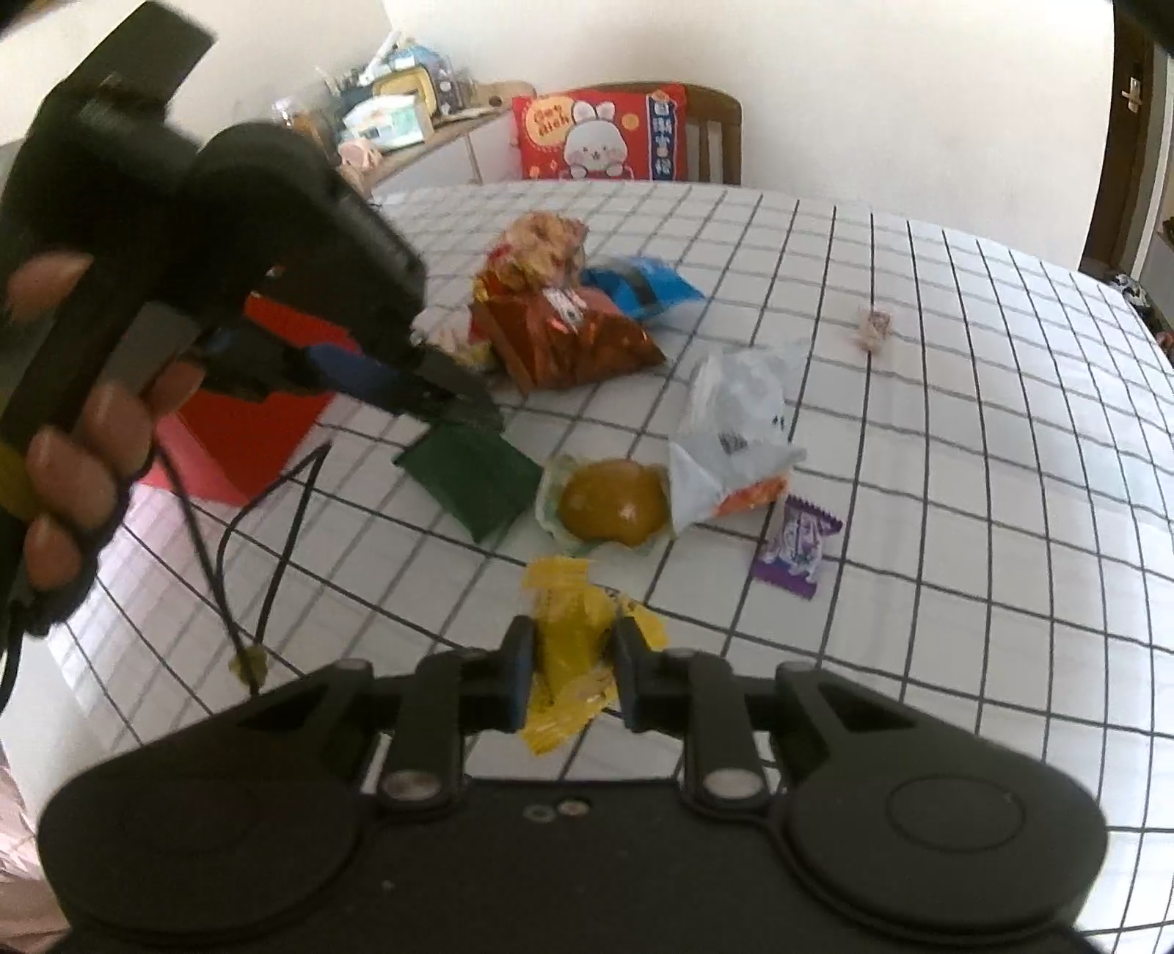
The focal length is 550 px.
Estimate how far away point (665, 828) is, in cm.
5.0
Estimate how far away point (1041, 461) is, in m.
0.225
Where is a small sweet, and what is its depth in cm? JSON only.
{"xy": [789, 561], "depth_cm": 21.5}
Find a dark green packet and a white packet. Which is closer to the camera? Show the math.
Dark green packet: pixel (470, 468), depth ~ 27.5 cm
White packet: pixel (727, 445), depth ~ 20.8 cm
Comparison: 20.8 < 27.5
Closer to the camera: white packet
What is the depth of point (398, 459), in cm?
28.8
